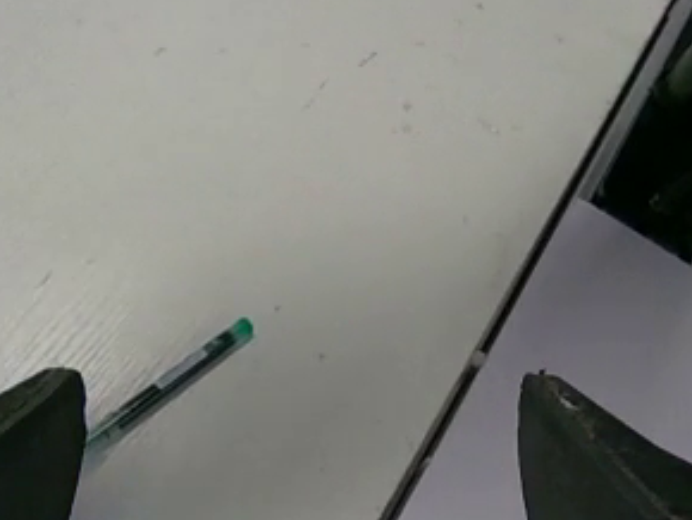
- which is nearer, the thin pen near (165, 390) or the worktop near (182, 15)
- the thin pen
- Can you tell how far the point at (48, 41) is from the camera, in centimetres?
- 54.7 centimeters
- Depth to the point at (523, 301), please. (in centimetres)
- 52.5 centimeters
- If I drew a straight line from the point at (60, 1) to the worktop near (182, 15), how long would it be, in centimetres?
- 7.3 centimeters
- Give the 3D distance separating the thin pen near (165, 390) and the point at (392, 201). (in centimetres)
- 17.1 centimeters
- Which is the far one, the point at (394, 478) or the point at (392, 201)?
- the point at (392, 201)
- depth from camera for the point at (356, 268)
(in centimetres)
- 51.7 centimeters
